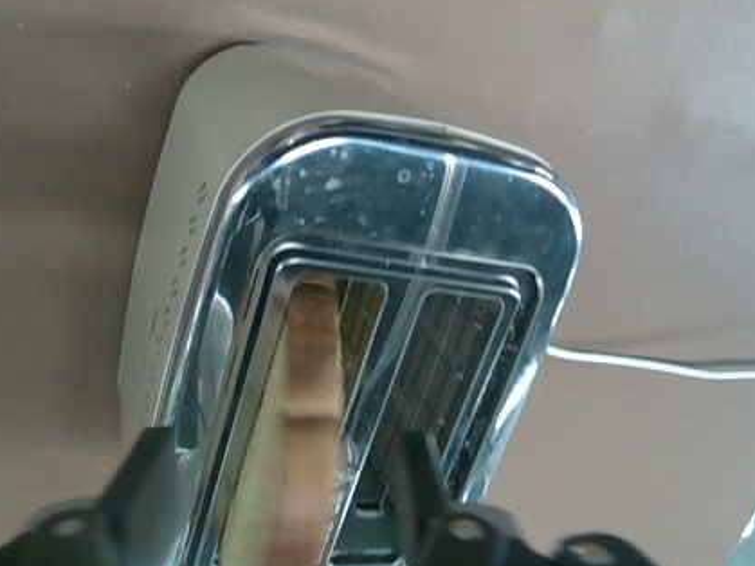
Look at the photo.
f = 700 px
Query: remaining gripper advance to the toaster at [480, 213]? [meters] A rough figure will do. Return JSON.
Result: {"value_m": 0.10}
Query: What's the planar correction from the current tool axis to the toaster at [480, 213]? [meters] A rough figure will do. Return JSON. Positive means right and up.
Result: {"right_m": 0.06, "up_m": 0.05}
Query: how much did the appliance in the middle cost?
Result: i can't tell its price from a photo.
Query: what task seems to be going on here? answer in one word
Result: toasting
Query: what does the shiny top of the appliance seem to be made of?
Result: it looks like it's made of polished metal.
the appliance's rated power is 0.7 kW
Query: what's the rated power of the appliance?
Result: its rated power is 0.7 kW.
